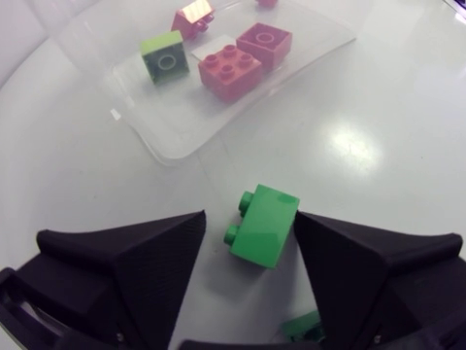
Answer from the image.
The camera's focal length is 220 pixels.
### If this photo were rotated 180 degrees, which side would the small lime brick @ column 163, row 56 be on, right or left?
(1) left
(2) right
(2)

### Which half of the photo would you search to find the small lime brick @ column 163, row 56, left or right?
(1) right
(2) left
(2)

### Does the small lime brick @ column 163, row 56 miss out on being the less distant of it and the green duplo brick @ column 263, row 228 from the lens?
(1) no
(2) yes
(2)

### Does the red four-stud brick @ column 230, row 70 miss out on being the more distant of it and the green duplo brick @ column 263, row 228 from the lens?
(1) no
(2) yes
(1)

